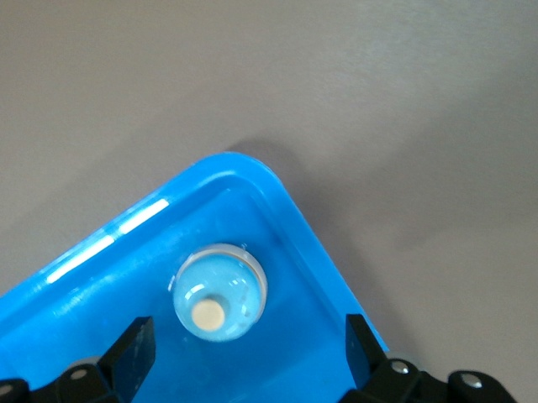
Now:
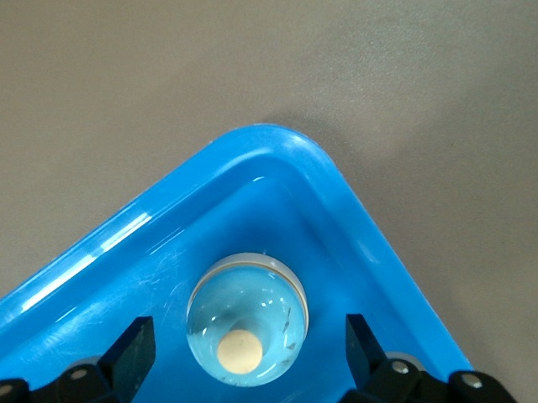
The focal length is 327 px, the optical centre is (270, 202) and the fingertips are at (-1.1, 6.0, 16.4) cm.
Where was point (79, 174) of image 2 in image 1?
[97, 177]
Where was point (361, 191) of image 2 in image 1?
[305, 201]
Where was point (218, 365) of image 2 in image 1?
[194, 325]
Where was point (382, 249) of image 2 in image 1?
[316, 250]
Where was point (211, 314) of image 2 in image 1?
[190, 288]
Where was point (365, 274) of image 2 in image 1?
[304, 266]
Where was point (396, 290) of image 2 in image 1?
[325, 280]
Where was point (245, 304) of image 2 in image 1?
[214, 282]
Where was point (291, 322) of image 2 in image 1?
[248, 297]
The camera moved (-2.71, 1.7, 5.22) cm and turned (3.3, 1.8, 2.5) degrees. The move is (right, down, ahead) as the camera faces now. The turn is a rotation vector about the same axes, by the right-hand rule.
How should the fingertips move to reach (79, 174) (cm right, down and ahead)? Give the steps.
Same point in image 1: (97, 177)
Lens distortion: small
Without the rotation = (97, 177) rotated by (-3.3, -1.8, -2.5) degrees = (83, 204)
Parallax in y = 204 − 174 = 30 px
Pixels from centre = 204 − 202 = 2 px
Depth = (focal length × move down − pixels from centre × move ahead) ÷ parallax = (327 × 1.7 − 2 × 5.22) ÷ 30 = (555.9 − 10.44) ÷ 30 = 545.46 ÷ 30 = 18.2 cm
Right of the camera ≈ -10.8 cm
Down from the camera ≈ -1.6 cm
Offset = (right, down, depth) − fingertips = (-10.8, -1.6, 18.2) − (-1.1, 6.0, 16.4) = (-9.7, -7.6, 1.8) cm
Between the fingers? no
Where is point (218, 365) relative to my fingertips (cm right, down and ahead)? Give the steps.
Same point in image 1: (194, 325)
Lens distortion: small
Without the rotation = (194, 325) rotated by (-3.3, -1.8, -2.5) degrees = (187, 352)
Parallax in x = 187 − 218 = -31 px
Pixels from centre = 187 − 270 = -83 px
Depth = (focal length × move right − pixels from centre × move ahead) ÷ parallax = (327 × (-2.71) − (-83) × 5.22) ÷ (-31) = (-886.17 − (-433.26)) ÷ (-31) = -452.91 ÷ (-31) = 14.6 cm
Right of the camera = (x − centre x) × depth ÷ focal length = (218 − 270) × 14.6 ÷ 327 = -2.3 cm
Down from the camera = (y − centre y) × depth ÷ focal length = (365 − 202) × 14.6 ÷ 327 = 7.3 cm
Offset = (right, down, depth) − fingertips = (-2.3, 7.3, 14.6) − (-1.1, 6.0, 16.4) = (-1.2, 1.3, -1.8) cm
Between the fingers? maybe
